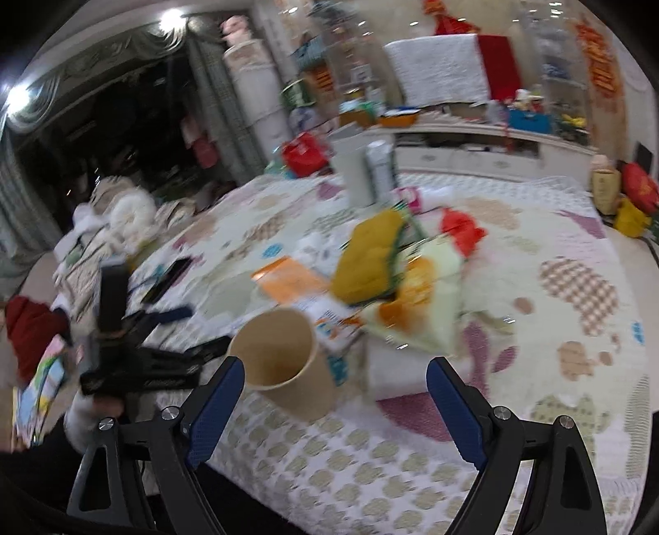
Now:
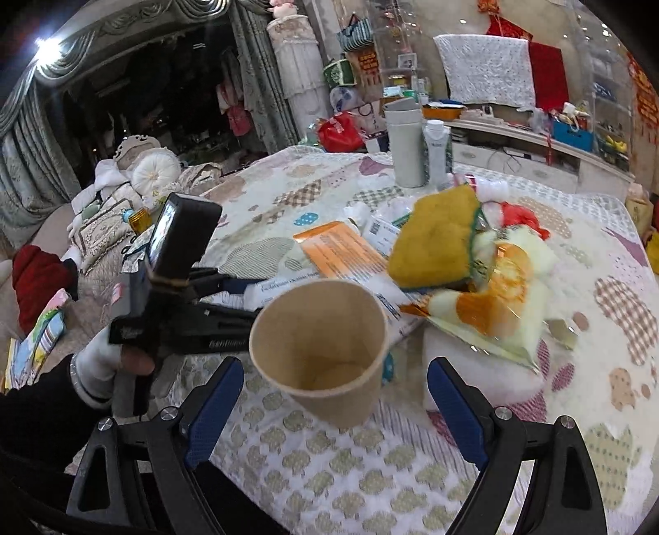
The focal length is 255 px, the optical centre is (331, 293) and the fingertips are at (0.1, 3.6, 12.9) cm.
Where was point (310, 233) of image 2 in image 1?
[267, 269]
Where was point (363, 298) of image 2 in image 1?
[300, 322]
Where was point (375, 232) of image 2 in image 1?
[325, 258]
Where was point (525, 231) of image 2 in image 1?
[435, 242]
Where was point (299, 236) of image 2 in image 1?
[261, 272]
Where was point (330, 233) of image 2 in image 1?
[282, 267]
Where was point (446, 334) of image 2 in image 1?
[379, 337]
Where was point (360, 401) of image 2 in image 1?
[317, 399]
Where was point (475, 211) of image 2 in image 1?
[399, 230]
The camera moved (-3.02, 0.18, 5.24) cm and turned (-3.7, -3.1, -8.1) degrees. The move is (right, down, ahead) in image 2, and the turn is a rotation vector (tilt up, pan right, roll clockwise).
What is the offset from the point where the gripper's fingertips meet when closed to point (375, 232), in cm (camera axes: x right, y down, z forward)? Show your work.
Match in image 1: (325, 258)
Lens distortion: small
Without the rotation = (325, 258) rotated by (3.7, 3.1, 8.1) degrees = (345, 242)
Shift in x = 345 - 375 = -30 px
Pixels from centre = 345 - 331 = 14 px
Depth = (focal length · move right - pixels from centre · move ahead) / shift = (255 · (-3.02) - 14 · 5.24) / (-30) = (-770.1 - 73.36) / (-30) = -843.46 / (-30) = 28.1 cm
Right of the camera ≈ 5.0 cm
Down from the camera ≈ -6.9 cm
Offset = (right, down, depth) - fingertips = (5.0, -6.9, 28.1) - (0.1, 3.6, 12.9) = (4.9, -10.5, 15.2) cm
Between the fingers? no
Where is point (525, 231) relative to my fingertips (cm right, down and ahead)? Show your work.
Match in image 1: (435, 242)
Lens distortion: too large to triangulate
Estimated depth ≈ 13.2 cm
Right of the camera ≈ 13.1 cm
Down from the camera ≈ -4.2 cm
Offset = (right, down, depth) - fingertips = (13.1, -4.2, 13.2) - (0.1, 3.6, 12.9) = (13.0, -7.8, 0.3) cm
Between the fingers? no
